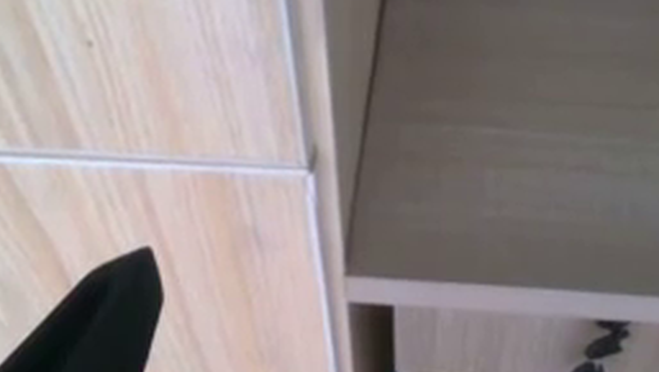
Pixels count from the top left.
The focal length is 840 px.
| the spot at pixel (324, 355) z distance from camera (mm) | 568 |
| sensor-to-spot at pixel (162, 247) distance (mm) | 490 |
| distance from the spot at pixel (655, 191) to the spot at pixel (324, 355) (mm) | 246 |
